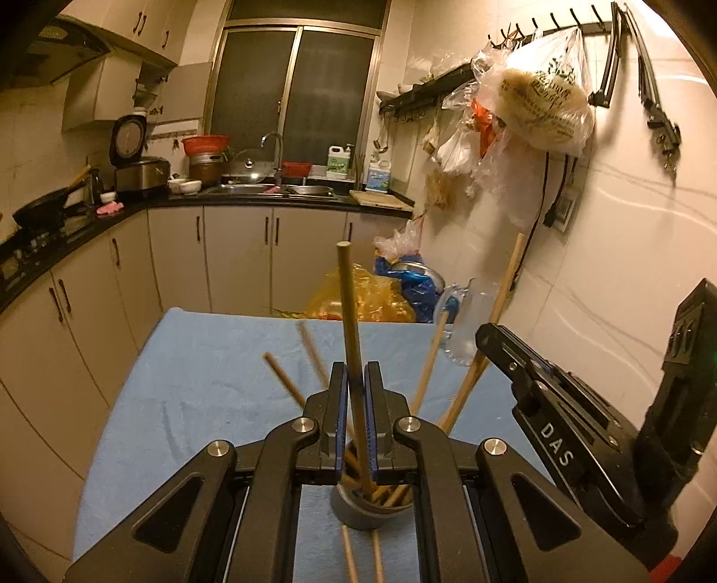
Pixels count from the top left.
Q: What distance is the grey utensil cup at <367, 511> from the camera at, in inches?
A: Around 7.1 in
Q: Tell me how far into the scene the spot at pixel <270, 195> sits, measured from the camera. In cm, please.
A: Around 126.7 cm
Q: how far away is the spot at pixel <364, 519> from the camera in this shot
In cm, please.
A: Around 19.6 cm
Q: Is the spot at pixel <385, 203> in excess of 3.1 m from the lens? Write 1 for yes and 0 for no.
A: 0
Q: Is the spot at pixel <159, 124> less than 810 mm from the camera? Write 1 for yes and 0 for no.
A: 0
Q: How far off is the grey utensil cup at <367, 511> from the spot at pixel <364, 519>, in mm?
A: Around 30 mm
